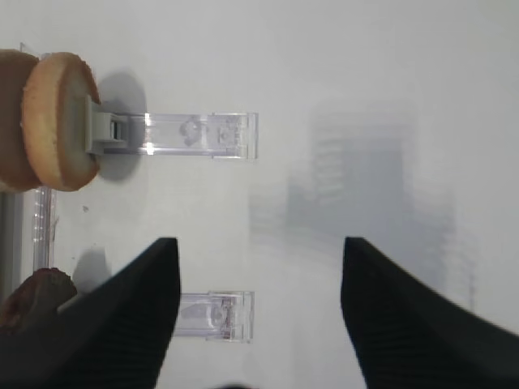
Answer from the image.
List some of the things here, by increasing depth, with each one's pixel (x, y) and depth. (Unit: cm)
bread bun: [56, 90], 23.4 cm
bread bun: [16, 173], 25.2 cm

